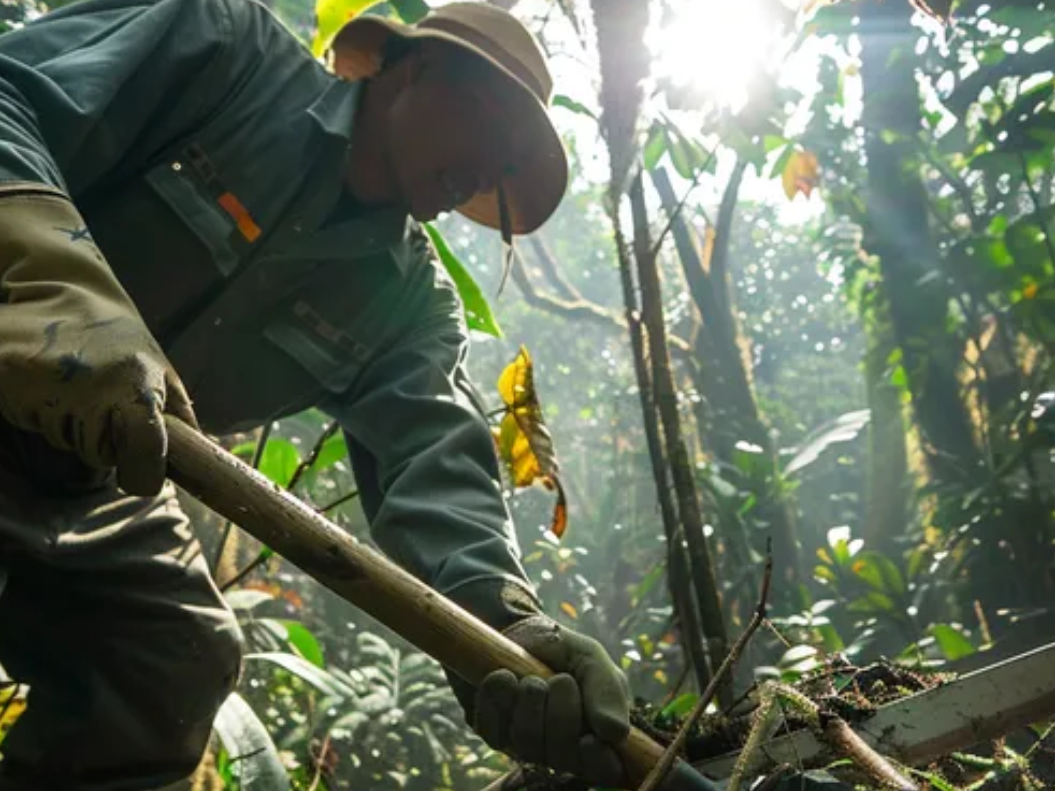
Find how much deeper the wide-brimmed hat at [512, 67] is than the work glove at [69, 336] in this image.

About 414mm.

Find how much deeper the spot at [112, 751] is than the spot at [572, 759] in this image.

About 278mm.

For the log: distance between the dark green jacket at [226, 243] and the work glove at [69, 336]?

About 316mm.

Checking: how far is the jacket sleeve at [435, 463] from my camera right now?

About 1146mm.

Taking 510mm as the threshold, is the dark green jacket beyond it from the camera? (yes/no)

Yes.

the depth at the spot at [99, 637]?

About 1142mm.

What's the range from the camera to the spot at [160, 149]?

About 1108mm.

